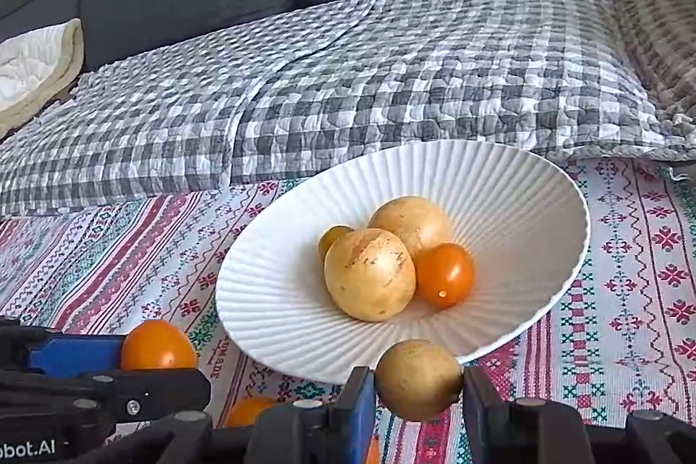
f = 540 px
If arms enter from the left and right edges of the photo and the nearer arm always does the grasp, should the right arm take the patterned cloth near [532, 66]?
yes
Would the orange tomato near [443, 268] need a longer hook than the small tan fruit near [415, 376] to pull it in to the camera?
yes
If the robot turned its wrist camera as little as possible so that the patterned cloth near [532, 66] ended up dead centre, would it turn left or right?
right
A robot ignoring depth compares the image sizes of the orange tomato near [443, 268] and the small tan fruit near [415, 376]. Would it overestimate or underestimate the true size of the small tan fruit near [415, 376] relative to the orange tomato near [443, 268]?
overestimate
